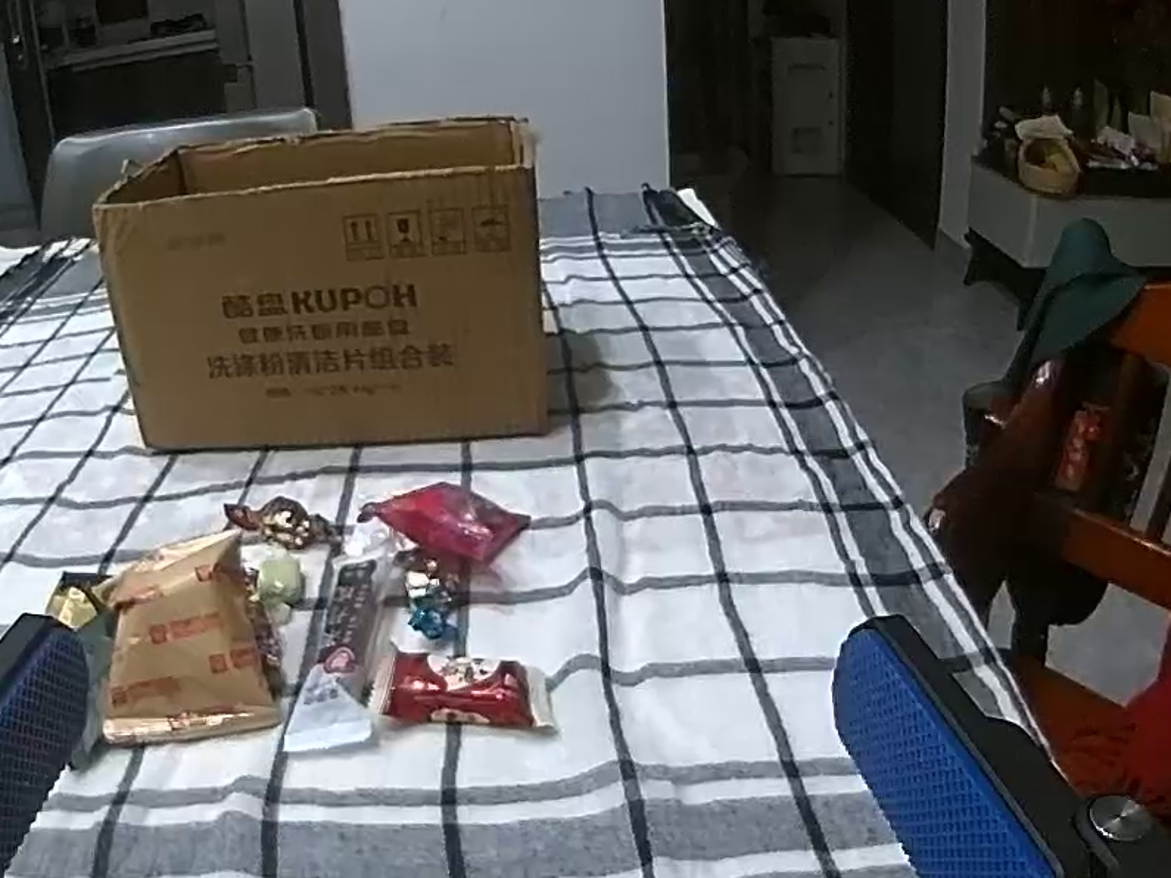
(1) If the camera were level and pointing due north, would the cardboard box at (x=333, y=310) be toward the east or west? Format: JSON
Solution: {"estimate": "west"}
(2) If a hook dragged the snacks horizontally until it lined up with the picture's centre, would it move left or right? Format: JSON
Solution: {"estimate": "right"}
